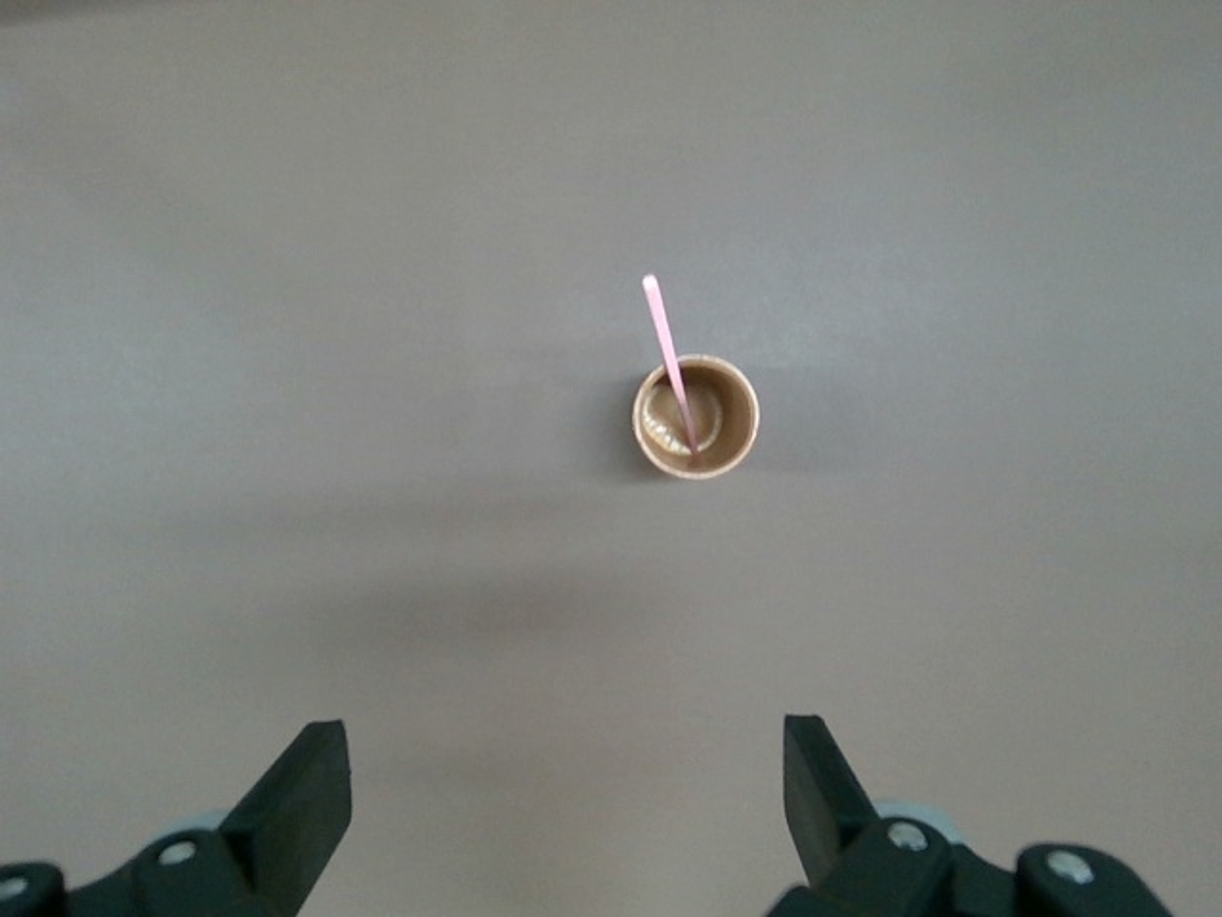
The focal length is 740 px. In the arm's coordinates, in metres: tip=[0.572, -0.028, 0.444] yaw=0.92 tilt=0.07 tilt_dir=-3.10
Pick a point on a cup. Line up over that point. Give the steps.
Cup: pixel (715, 411)
Going straight down, the gripper lands at: (620, 498)
Offset right in the picture ≈ 0.077 m
Offset up in the picture ≈ 0.071 m
Picture right, in the arm's axes = (cos(yaw), sin(yaw)) = (cos(0.92), sin(0.92)) = (0.606, 0.796)
Picture up, in the arm's axes = (-sin(yaw), cos(yaw)) = (-0.796, 0.606)
Move = offset right · picture right + offset up · picture up = 0.077 · (0.606, 0.796) + 0.071 · (-0.796, 0.606) = (-0.010, 0.104) m
Goal = tip + move = (0.572, -0.028) + (-0.010, 0.104) = (0.562, 0.076) m
Length of the move = √((-0.010)² + 0.104²) = 0.104 m
Lined up before moving (within 0.02 m)? 0.104 ≥ 0.02, so no
